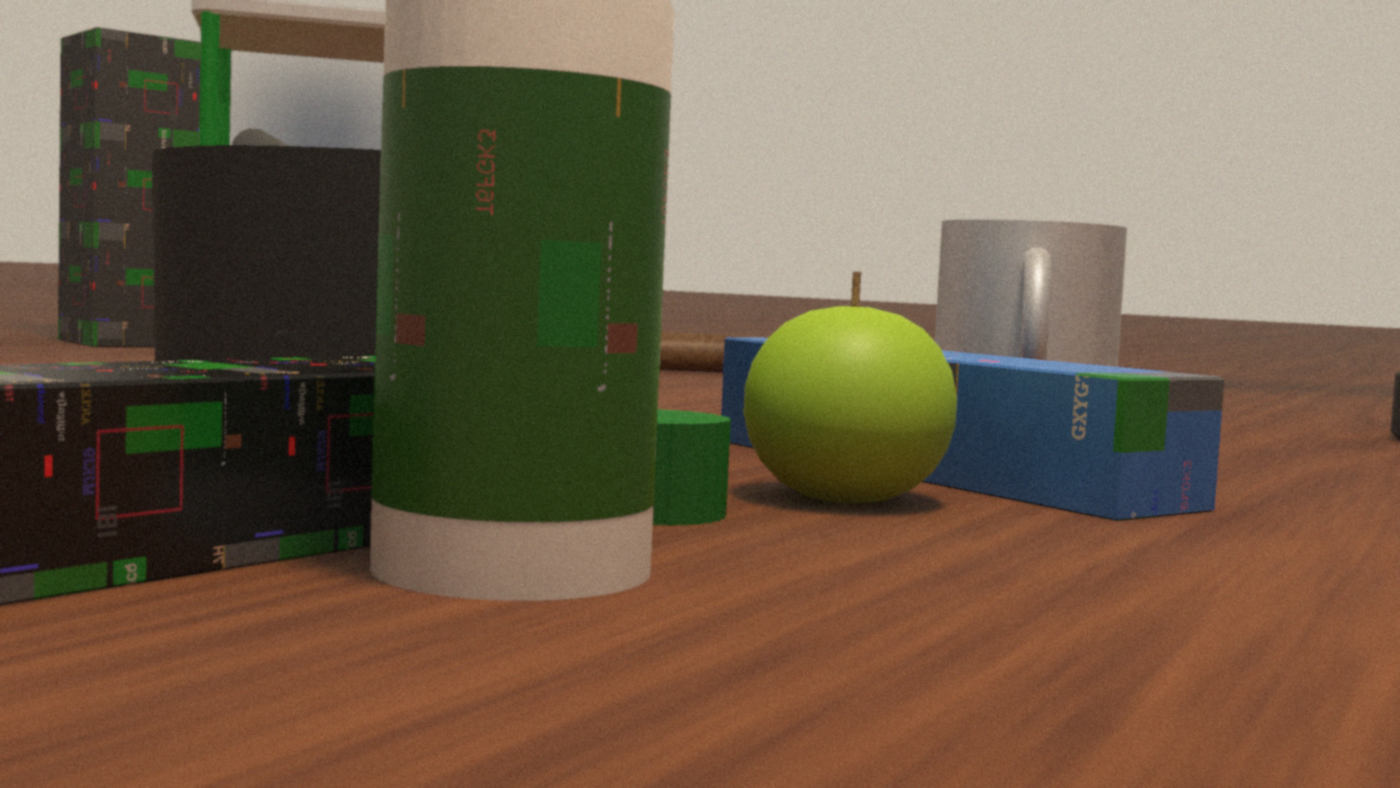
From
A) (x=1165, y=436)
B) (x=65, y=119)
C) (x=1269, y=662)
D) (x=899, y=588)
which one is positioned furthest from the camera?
(x=65, y=119)

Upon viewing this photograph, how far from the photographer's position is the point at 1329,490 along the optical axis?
19.26 inches

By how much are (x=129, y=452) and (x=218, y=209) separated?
17.7 centimetres

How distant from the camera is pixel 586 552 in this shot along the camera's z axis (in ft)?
0.910

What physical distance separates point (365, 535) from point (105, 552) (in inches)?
2.42

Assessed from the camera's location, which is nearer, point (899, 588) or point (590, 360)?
point (590, 360)

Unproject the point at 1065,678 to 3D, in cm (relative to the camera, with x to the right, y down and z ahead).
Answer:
(6.0, 4.7, 23.6)

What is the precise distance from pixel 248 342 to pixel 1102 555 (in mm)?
250

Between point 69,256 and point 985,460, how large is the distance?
0.726 metres

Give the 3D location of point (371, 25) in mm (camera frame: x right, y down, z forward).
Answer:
(-517, -580, 2264)

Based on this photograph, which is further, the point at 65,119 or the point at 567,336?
the point at 65,119

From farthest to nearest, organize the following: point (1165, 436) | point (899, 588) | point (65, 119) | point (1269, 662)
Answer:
point (65, 119) > point (1165, 436) > point (899, 588) > point (1269, 662)

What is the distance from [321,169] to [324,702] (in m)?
0.244

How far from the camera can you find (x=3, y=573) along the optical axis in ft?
0.821

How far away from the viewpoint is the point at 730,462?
491 mm

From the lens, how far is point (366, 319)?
420 mm

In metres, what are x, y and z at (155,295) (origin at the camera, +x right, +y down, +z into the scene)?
(-0.177, -0.032, 0.467)

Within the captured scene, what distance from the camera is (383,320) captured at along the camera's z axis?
28.3cm

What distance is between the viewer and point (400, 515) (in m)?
0.279

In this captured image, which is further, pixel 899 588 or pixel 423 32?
pixel 899 588

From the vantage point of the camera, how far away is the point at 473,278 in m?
0.268

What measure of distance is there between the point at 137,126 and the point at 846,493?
0.693 metres

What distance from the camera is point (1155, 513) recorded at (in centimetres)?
41.0
